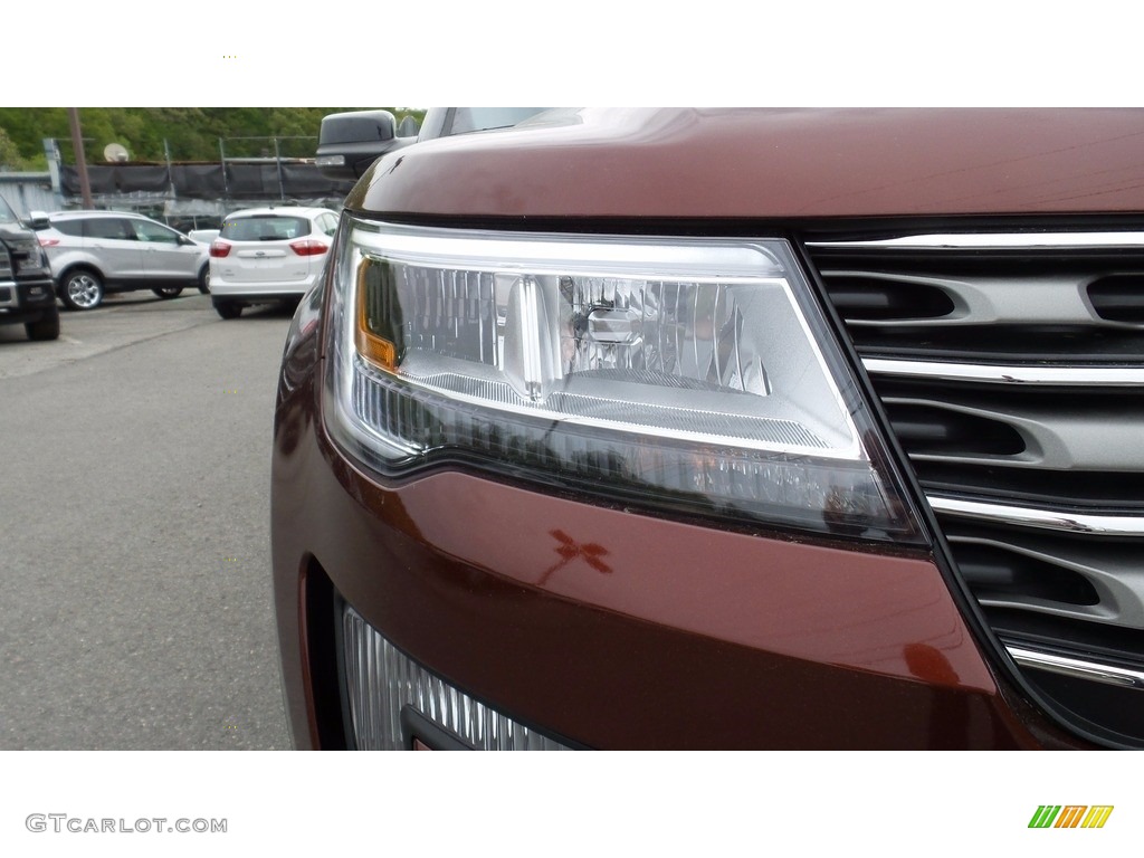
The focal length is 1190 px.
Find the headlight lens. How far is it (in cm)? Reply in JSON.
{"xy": [604, 371], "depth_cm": 107.3}
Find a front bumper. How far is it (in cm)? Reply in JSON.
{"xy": [616, 618], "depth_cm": 98.4}
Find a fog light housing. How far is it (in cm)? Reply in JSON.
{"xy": [420, 699], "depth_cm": 112.4}
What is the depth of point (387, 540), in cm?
109.2
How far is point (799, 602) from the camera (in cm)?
95.6
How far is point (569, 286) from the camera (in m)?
1.067
